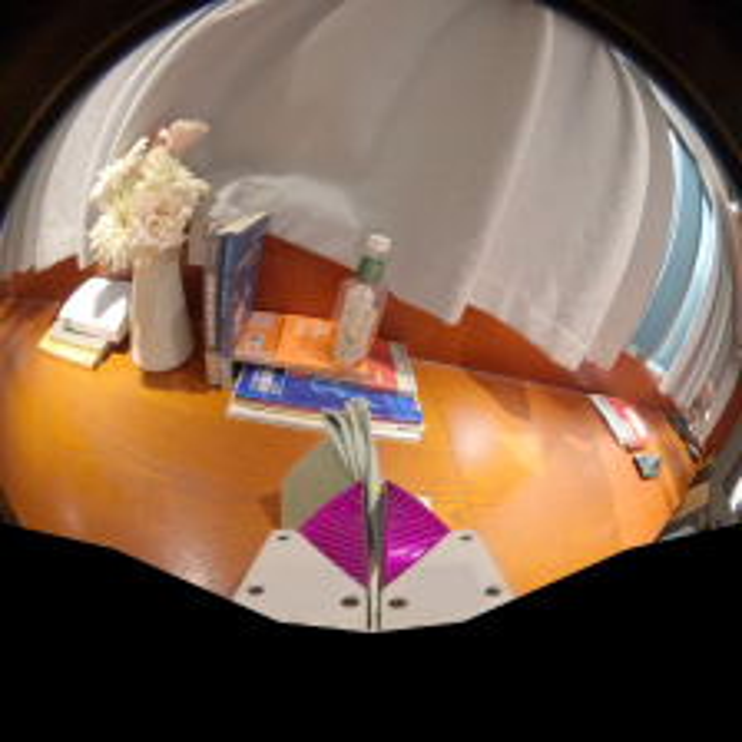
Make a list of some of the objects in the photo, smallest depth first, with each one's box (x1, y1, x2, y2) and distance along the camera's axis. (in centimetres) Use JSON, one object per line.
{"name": "upright dark blue book", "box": [219, 212, 268, 391], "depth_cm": 30.9}
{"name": "white flower vase", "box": [129, 248, 195, 371], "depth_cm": 36.0}
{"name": "clear glass bottle", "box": [331, 235, 391, 368], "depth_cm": 38.5}
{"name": "blue book", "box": [235, 364, 424, 424], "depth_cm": 40.8}
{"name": "orange book", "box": [232, 311, 285, 364], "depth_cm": 45.5}
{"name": "orange book", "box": [272, 315, 368, 378], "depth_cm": 47.3}

